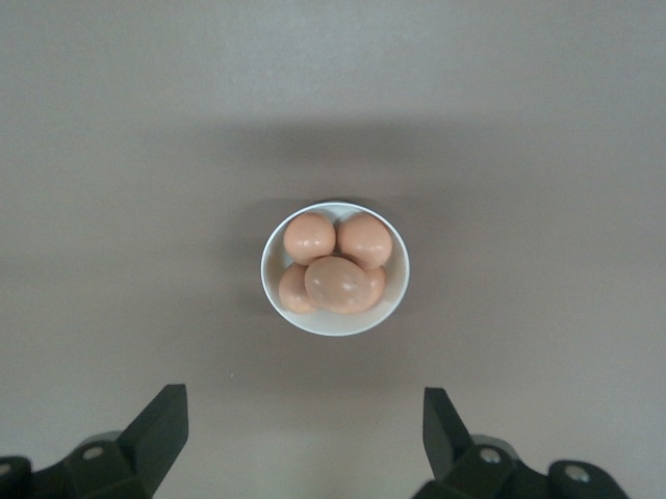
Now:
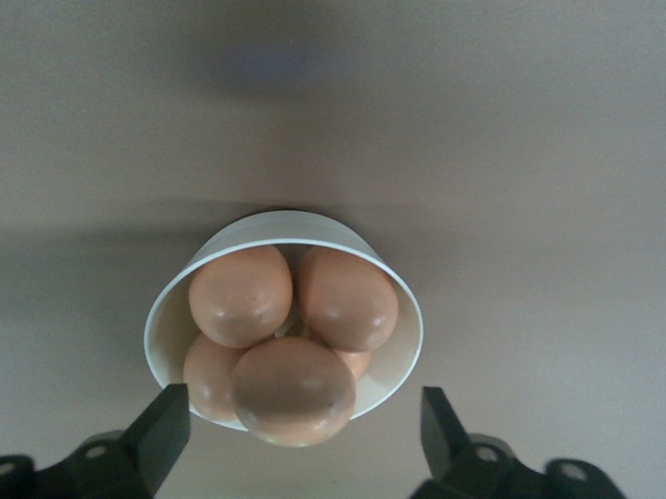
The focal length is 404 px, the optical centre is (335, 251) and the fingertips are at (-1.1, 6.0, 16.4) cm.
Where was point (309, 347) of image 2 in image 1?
[344, 261]
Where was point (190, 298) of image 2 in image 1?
[284, 237]
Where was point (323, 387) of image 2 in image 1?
[350, 277]
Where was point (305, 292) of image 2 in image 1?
[342, 238]
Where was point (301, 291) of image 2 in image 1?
[340, 238]
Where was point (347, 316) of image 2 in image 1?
[364, 247]
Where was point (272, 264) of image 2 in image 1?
[323, 220]
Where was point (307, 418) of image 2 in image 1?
[342, 295]
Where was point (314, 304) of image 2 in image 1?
[347, 243]
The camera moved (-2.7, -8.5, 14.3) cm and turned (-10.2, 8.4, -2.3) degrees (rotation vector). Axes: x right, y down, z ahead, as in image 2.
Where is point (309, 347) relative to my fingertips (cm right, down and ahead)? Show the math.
Match in image 1: (344, 261)
Lens distortion: small
With the camera's turn undone = (344, 261) rotated by (10.2, -8.4, 2.3) degrees = (285, 187)
Parallax in y = 187 - 347 = -160 px
Pixels from centre = 187 - 251 = -64 px
Depth = (focal length × move down - pixels from centre × move ahead) / parallax = (404 × (-8.5) - (-64) × 14.3) / (-160) = (-3434 - (-915.2)) / (-160) = -2518.8 / (-160) = 15.7 cm
Right of the camera = (x - centre x) × depth / focal length = (309 - 335) × 15.7 / 404 = -1.0 cm
Down from the camera = (y - centre y) × depth / focal length = (347 - 251) × 15.7 / 404 = 3.7 cm
From the fingertips = (right, down, depth) - fingertips = (-1.0, 3.7, 15.7) - (-1.1, 6.0, 16.4) = (0.1, -2.3, -0.7) cm
Between the fingers? no
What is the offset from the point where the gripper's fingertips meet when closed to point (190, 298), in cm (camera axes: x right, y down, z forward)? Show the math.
Match in image 1: (284, 237)
Lens distortion: small
With the camera's turn undone = (284, 237) rotated by (10.2, -8.4, 2.3) degrees = (222, 159)
Parallax in y = 159 - 298 = -139 px
Pixels from centre = 159 - 251 = -92 px
Depth = (focal length × move down - pixels from centre × move ahead) / parallax = (404 × (-8.5) - (-92) × 14.3) / (-139) = (-3434 - (-1315.6)) / (-139) = -2118.4 / (-139) = 15.2 cm
Right of the camera = (x - centre x) × depth / focal length = (190 - 335) × 15.2 / 404 = -5.5 cm
Down from the camera = (y - centre y) × depth / focal length = (298 - 251) × 15.2 / 404 = 1.8 cm
From the fingertips = (right, down, depth) - fingertips = (-5.5, 1.8, 15.2) - (-1.1, 6.0, 16.4) = (-4.4, -4.2, -1.2) cm
Between the fingers? no
